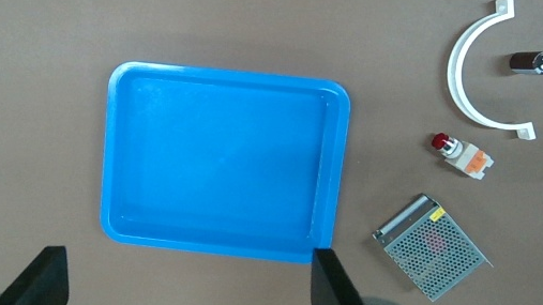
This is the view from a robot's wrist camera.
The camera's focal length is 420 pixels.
**Question:** For my lab report, what is the width of the blue tray? Reply in plain English.
**Answer:** The blue tray is approximately 336 mm in width.

**Question:** Please report the distance between the lens and the blue tray. Reply in plain English.
**Answer:** The blue tray has a depth from the camera of 610 mm.

